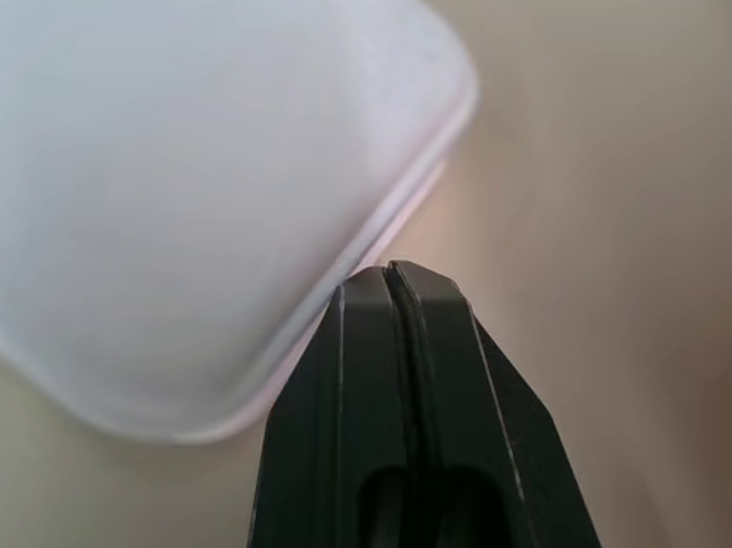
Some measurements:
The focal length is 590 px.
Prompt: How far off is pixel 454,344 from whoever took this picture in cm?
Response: 6.8 centimetres

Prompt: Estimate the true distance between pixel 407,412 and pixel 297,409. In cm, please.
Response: 1.2 centimetres

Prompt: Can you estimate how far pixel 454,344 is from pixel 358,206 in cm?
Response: 4.3 centimetres

